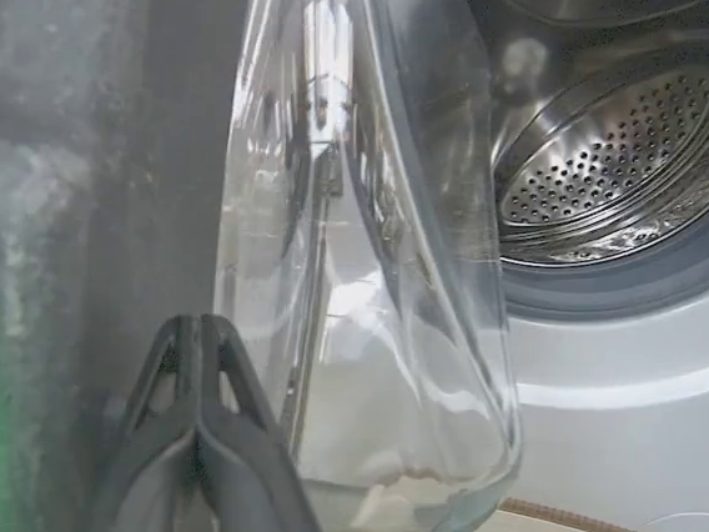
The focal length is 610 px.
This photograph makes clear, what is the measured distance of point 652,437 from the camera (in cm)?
59.8

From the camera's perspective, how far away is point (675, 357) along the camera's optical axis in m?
0.582

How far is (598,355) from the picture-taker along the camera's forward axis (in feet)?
1.931

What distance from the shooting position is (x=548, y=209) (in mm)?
899

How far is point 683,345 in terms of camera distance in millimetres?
578

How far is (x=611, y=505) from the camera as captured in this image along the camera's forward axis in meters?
0.633

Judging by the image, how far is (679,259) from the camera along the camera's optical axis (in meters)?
0.561

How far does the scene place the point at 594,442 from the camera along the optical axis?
607mm

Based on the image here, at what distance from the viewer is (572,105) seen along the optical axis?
861 mm

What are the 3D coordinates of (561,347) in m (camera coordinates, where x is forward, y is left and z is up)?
(0.590, -0.177, -0.074)

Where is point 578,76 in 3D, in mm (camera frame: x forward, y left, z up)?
(850, -271, 235)
